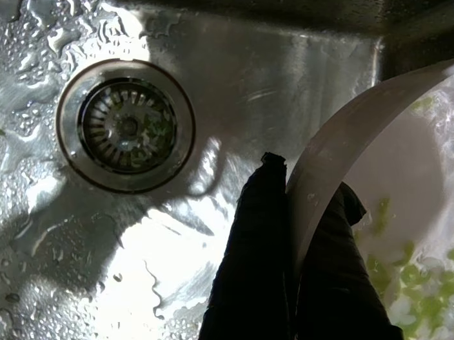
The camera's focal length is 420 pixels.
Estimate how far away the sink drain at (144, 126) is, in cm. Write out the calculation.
Actual size ≈ 11.6 cm
Opposite edges: (57, 126), (193, 126)
Size in pixels = 193 - 57 = 136 px
Distance = focal length * actual size / size in pixels = 420 * 11.6 / 136 = 35.8 cm
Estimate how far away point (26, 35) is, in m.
0.331
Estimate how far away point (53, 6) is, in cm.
33.0
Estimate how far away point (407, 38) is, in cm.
35.4
